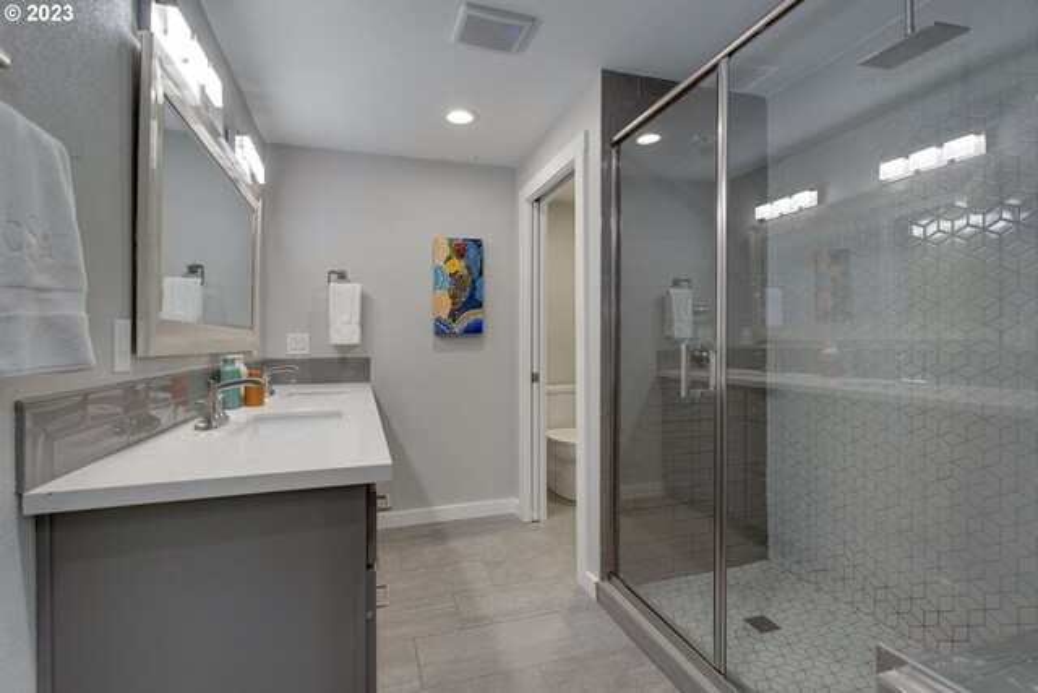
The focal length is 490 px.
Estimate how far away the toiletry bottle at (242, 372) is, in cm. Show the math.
Opposite edges: (232, 355), (244, 396)
Physical size ≈ 18.0 cm
Size in the image = √((244 - 232)² + (396 - 355)²) = 43 px
Depth = focal length · physical size / size in the image = 490 · 18.0 / 43 = 205.1 cm
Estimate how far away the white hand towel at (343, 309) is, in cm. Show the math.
Opposite edges: (345, 281), (345, 345)
Physical size ≈ 36.8 cm
Size in the image = 345 - 281 = 64 px
Depth = focal length · physical size / size in the image = 490 · 36.8 / 64 = 281.8 cm
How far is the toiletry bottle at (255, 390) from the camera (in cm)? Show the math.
Opposite edges: (255, 369), (254, 407)
Physical size ≈ 15.4 cm
Size in the image = √((255 - 254)² + (407 - 369)²) = 38 px
Depth = focal length · physical size / size in the image = 490 · 15.4 / 38 = 198.6 cm
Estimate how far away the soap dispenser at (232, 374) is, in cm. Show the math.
Opposite edges: (229, 355), (236, 409)
Physical size ≈ 21.1 cm
Size in the image = √((236 - 229)² + (409 - 355)²) = 54 px
Depth = focal length · physical size / size in the image = 490 · 21.1 / 54 = 191.5 cm
